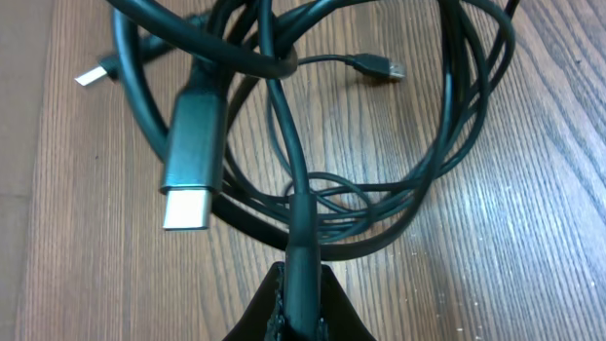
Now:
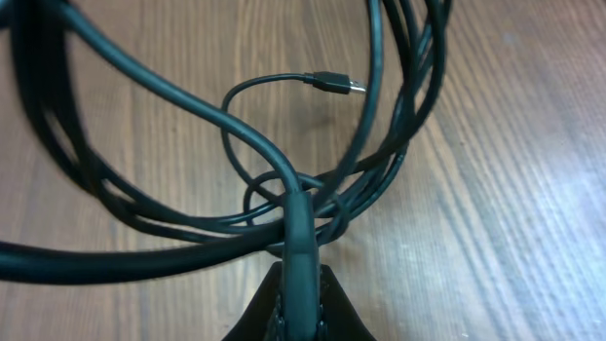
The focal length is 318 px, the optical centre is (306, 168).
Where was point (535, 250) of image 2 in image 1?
out of view
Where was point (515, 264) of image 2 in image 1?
out of view
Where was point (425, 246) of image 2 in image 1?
[533, 187]
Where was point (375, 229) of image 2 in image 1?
[470, 172]
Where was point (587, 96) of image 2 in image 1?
out of view
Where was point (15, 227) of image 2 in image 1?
[120, 196]
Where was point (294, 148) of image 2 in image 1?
[369, 93]
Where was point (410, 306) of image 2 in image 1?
[518, 252]
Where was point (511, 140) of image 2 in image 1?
out of view
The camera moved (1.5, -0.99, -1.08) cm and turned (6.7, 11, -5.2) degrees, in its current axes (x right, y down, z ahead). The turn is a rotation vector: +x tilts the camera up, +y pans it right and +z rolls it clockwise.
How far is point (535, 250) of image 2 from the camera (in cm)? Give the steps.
Same point in image 1: out of view, so can't triangulate
Depth ≈ 22.6 cm
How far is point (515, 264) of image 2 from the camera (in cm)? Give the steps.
Same point in image 1: out of view, so can't triangulate
Depth ≈ 22.5 cm
